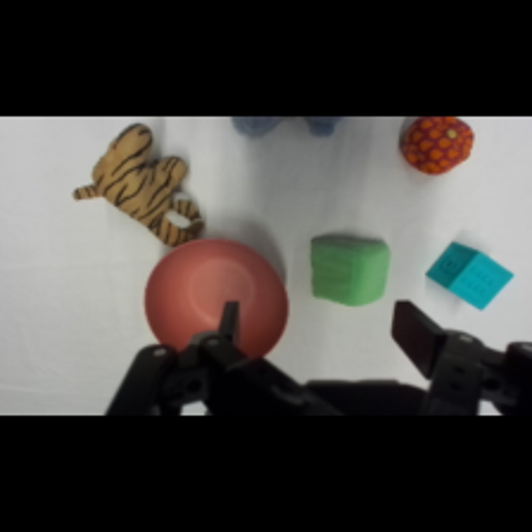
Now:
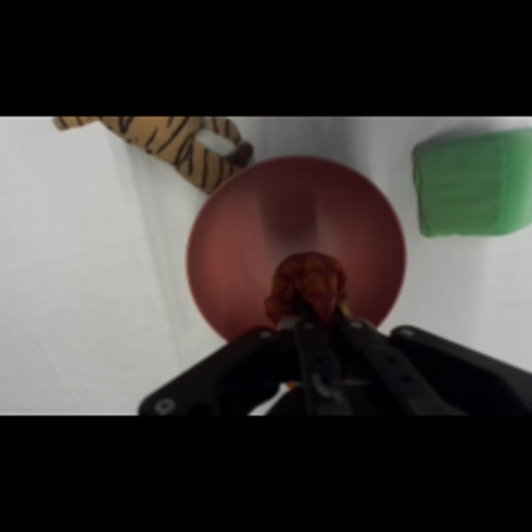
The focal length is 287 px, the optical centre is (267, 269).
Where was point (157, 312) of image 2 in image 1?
[119, 318]
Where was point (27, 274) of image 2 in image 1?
[21, 274]
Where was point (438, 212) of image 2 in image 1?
[320, 283]
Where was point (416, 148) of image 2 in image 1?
[313, 239]
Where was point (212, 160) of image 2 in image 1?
[173, 229]
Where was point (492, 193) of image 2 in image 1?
[347, 280]
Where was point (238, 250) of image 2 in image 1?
[186, 284]
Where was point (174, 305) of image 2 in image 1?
[133, 315]
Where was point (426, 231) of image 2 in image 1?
[314, 293]
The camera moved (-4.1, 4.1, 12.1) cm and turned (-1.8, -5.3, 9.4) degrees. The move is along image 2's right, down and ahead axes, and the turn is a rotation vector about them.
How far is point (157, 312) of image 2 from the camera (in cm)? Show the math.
In image 1: (119, 318)
Lens distortion: small
Corrected for the turn = (119, 318) rotated by (1.8, 5.3, -9.4) degrees = (160, 327)
Disparity in y = 327 - 312 = 15 px
Pixels from centre = 327 - 269 = 58 px
Depth = (focal length × move down - pixels from centre × move ahead) / disparity = (287 × 4.1 - 58 × 12.1) / 15 = (1176.7 - 701.8) / 15 = 474.9 / 15 = 31.7 cm
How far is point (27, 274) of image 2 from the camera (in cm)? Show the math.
In image 1: (21, 274)
Lens distortion: small
Corrected for the turn = (21, 274) rotated by (1.8, 5.3, -9.4) degrees = (67, 300)
Disparity in x = 67 - 27 = 40 px
Pixels from centre = 67 - 267 = -200 px
Depth = (focal length × move right - pixels from centre × move ahead) / disparity = (287 × (-4.1) - (-200) × 12.1) / 40 = (-1176.7 - (-2420)) / 40 = 1243.3 / 40 = 31.1 cm
